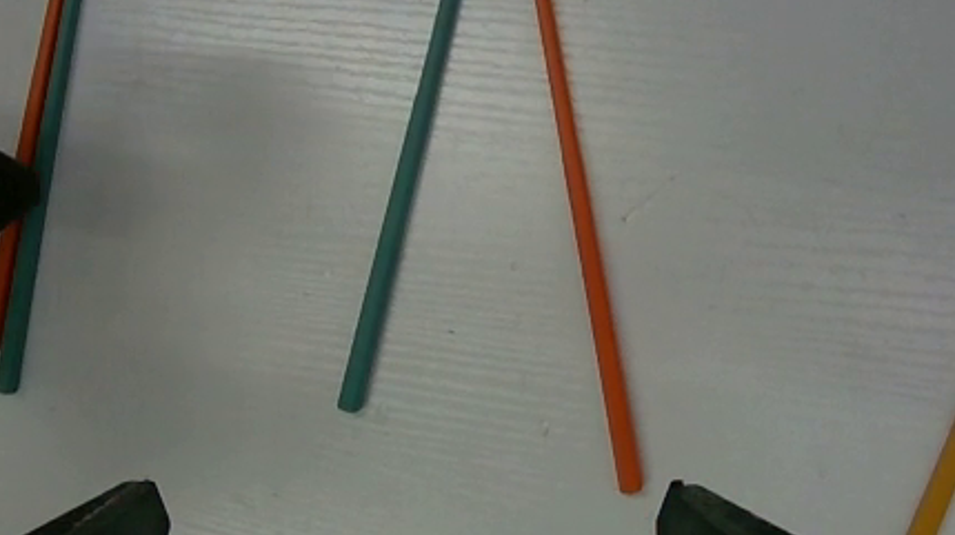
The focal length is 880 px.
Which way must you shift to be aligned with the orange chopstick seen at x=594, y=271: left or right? The orange chopstick seen at x=594, y=271 is positioned to the gripper's right.
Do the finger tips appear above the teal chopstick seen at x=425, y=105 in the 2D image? No.
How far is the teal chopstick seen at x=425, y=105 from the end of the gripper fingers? The distance from the fingertips to the teal chopstick seen at x=425, y=105 is 16.4 centimetres.
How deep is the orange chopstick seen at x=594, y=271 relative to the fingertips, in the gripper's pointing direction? Measured along the approach axis, the fingertips are short of the orange chopstick seen at x=594, y=271 by 11.4 centimetres.
